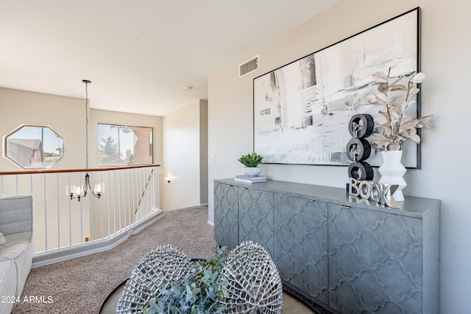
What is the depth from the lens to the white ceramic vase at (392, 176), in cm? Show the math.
Edges: (396, 150), (396, 201)
Actual size across the view ≈ 31.0 cm
Size in the image = 201 - 150 = 51 px
Focal length ≈ 210 px
Distance = focal length × actual size / size in the image = 210 × 31.0 / 51 = 127.6 cm
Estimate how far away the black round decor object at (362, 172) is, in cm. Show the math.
Edges: (347, 171), (373, 171)
Actual size across the view ≈ 17.3 cm
Size in the image = 373 - 347 = 26 px
Distance = focal length × actual size / size in the image = 210 × 17.3 / 26 = 139.7 cm
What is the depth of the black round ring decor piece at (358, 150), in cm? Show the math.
Edges: (345, 149), (371, 149)
Actual size across the view ≈ 17.1 cm
Size in the image = 371 - 345 = 26 px
Distance = focal length × actual size / size in the image = 210 × 17.1 / 26 = 138.1 cm
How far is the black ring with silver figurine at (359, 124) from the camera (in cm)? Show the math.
Edges: (348, 126), (374, 126)
Actual size across the view ≈ 17.3 cm
Size in the image = 374 - 348 = 26 px
Distance = focal length × actual size / size in the image = 210 × 17.3 / 26 = 139.7 cm
